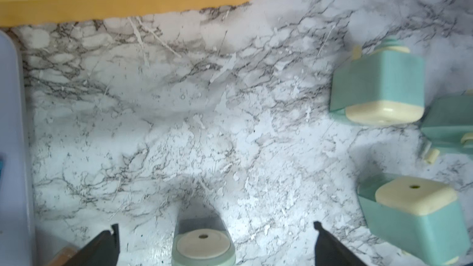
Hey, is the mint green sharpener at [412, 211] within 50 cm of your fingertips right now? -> Yes.
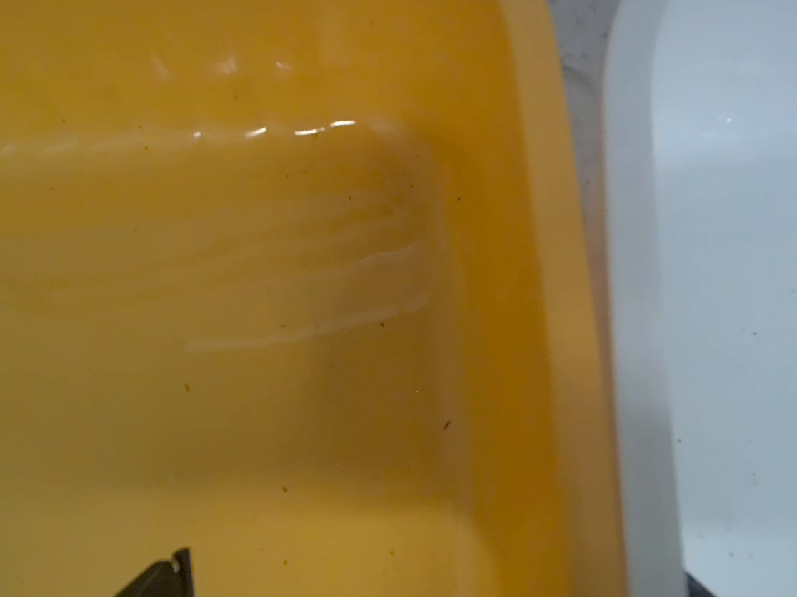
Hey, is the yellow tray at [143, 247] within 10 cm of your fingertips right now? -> No.
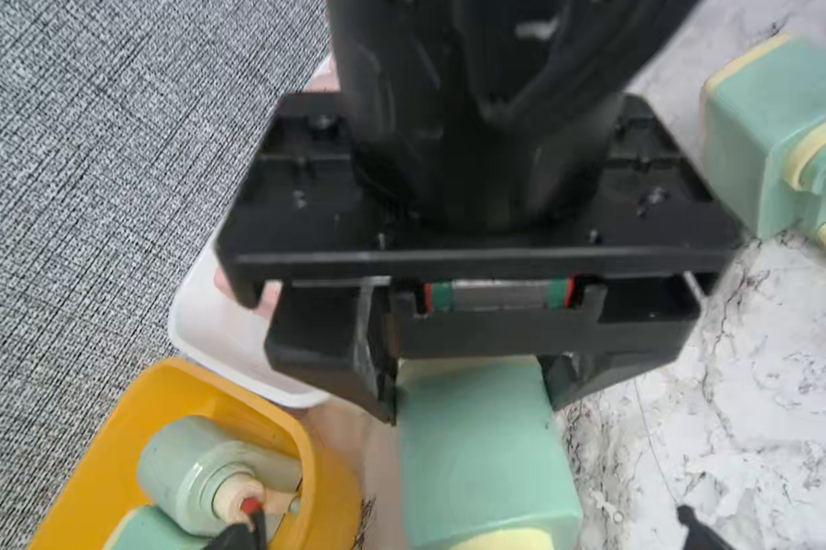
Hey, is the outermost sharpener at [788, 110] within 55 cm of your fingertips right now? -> Yes.
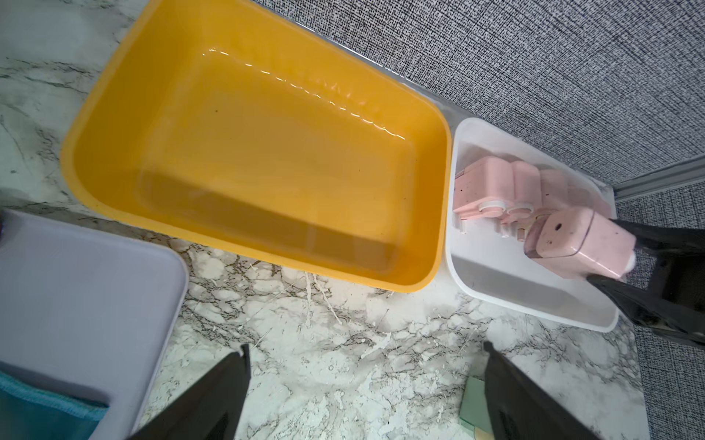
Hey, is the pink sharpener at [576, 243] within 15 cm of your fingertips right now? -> No.
